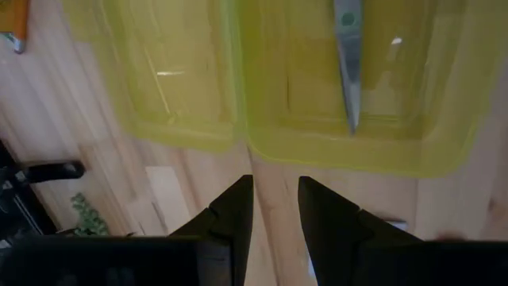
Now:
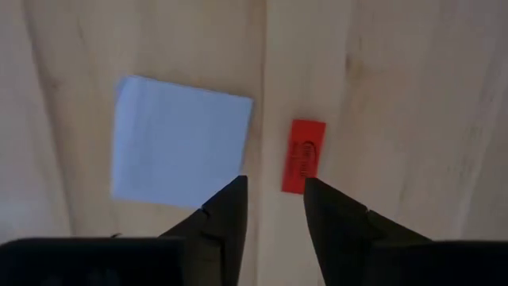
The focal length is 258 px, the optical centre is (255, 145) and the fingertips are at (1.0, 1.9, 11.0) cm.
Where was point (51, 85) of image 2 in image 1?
[267, 209]
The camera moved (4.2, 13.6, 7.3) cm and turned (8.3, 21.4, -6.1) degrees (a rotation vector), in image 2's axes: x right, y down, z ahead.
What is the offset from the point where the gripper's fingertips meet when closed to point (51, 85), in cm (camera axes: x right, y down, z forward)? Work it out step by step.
Match in image 1: (267, 209)
Lens distortion: small
Without the rotation = (267, 209) rotated by (-8.3, -21.4, 6.1) degrees = (155, 252)
Disparity in y = 252 - 85 = 167 px
Pixels from centre = 252 - 145 = 107 px
Depth = (focal length * move down - pixels from centre * move ahead) / disparity = (258 * 13.6 - 107 * 7.3) / 167 = (3508.8 - 781.1) / 167 = 2727.7 / 167 = 16.3 cm
Right of the camera ~ -13.1 cm
Down from the camera ~ -3.9 cm
Offset = (right, down, depth) - fingertips = (-13.1, -3.9, 16.3) - (1.0, 1.9, 11.0) = (-14.1, -5.8, 5.3) cm
Would the fingertips close on that exact spot? no
